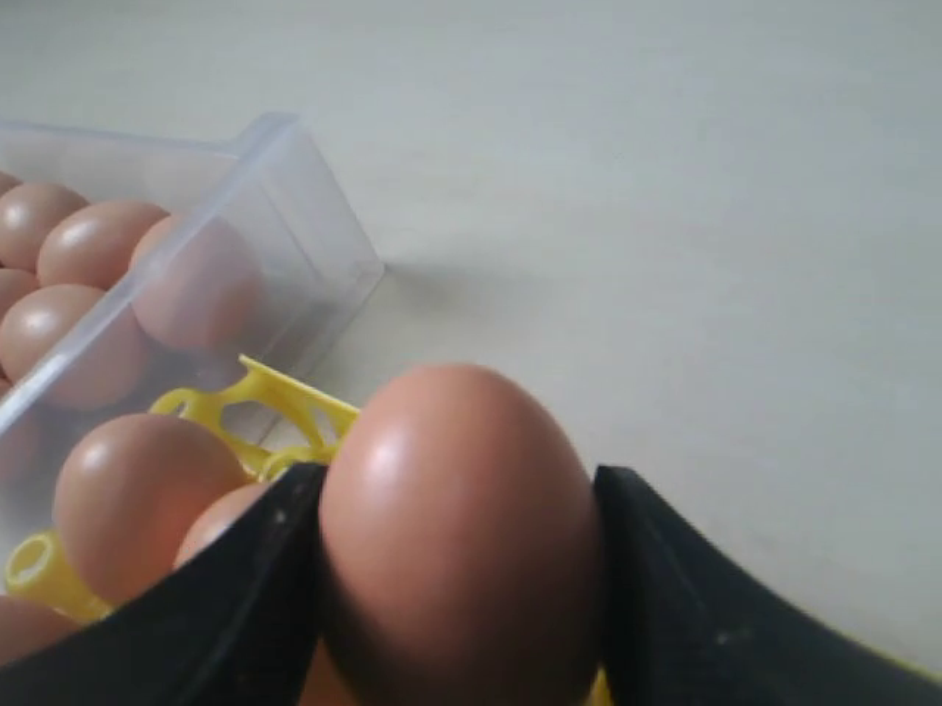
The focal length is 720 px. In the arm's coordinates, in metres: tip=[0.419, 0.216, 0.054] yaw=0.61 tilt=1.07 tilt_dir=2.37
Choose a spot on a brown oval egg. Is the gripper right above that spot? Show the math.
Brown oval egg: pixel (197, 300)
Spot straight below the gripper: (465, 514)
Gap right in the picture ≈ -0.096 m
Gap up in the picture ≈ 0.095 m
Picture right, in the arm's axes = (cos(yaw), sin(yaw)) = (cos(0.61), sin(0.61)) = (0.820, 0.573)
Picture up, in the arm's axes = (-sin(yaw), cos(yaw)) = (-0.573, 0.820)
Move = gap right × picture right + gap up × picture up = -0.096 × (0.820, 0.573) + 0.095 × (-0.573, 0.820) = (-0.133, 0.023) m
New position = tip + move = (0.419, 0.216) + (-0.133, 0.023) = (0.286, 0.239) m
Distance to move = √((-0.133)² + 0.023²) = 0.135 m
Lined up (within 0.02 m)? 0.135 ≥ 0.02, so no
